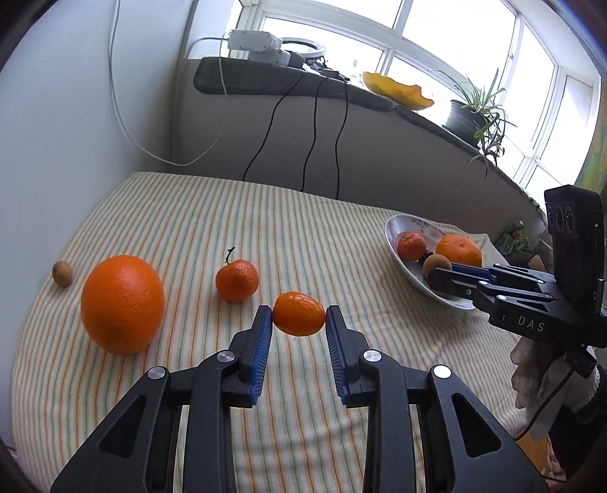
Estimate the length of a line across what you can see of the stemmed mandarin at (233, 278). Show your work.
Physical span ≈ 3.7 cm
Edges: (219, 295), (249, 262)
Span in the image = √((249 − 219)² + (295 − 262)²) = 45 px
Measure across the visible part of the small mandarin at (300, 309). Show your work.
Physical span ≈ 2.3 cm
Edges: (289, 334), (307, 295)
Span in the image = √((307 − 289)² + (334 − 295)²) = 43 px
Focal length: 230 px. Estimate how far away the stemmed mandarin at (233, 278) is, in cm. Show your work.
Distance = focal length × physical span / span in the image = 230 × 3.7 / 45 = 18.9 cm
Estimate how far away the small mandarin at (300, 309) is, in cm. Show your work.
Distance = focal length × physical span / span in the image = 230 × 2.3 / 43 = 12.3 cm
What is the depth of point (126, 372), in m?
0.117
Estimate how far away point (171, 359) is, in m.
0.139
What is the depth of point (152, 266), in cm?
19.3
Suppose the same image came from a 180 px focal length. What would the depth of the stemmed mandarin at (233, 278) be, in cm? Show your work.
Distance = focal length × physical span / span in the image = 180 × 3.7 / 45 = 14.8 cm
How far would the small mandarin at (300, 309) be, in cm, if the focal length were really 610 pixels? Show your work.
Distance = focal length × physical span / span in the image = 610 × 2.3 / 43 = 32.6 cm
